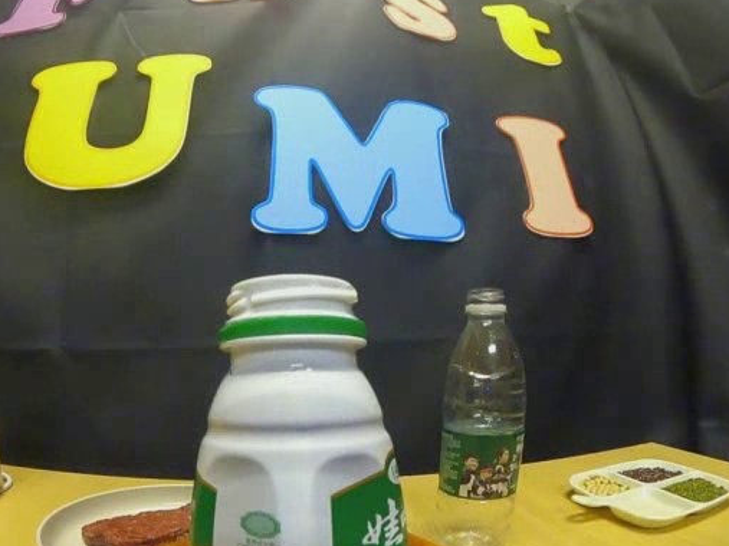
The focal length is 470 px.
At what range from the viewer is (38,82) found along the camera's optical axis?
60.2cm

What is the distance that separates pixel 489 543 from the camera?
27.6 cm

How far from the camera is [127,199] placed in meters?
0.61

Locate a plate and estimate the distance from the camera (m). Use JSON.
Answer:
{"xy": [71, 543], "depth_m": 0.211}

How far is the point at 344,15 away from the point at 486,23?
33.5 centimetres

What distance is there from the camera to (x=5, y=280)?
0.53m

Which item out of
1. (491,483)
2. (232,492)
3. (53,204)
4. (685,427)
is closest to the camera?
(232,492)

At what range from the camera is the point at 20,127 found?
0.58 meters

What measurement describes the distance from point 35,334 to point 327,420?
627mm

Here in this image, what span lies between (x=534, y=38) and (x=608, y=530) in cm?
109.9

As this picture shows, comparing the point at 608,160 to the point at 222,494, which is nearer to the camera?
the point at 222,494

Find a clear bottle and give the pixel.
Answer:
(480, 420)

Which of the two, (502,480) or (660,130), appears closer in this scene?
(502,480)

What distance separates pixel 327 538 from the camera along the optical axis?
0.268 feet

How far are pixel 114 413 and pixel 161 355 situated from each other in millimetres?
115

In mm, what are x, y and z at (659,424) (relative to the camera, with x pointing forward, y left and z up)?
(762, -600, -307)

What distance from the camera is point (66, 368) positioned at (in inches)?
21.24

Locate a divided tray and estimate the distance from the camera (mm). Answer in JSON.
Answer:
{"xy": [650, 493], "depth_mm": 350}

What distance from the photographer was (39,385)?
1.714 ft

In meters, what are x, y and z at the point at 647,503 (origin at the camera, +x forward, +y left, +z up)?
(0.335, -0.278, -0.228)
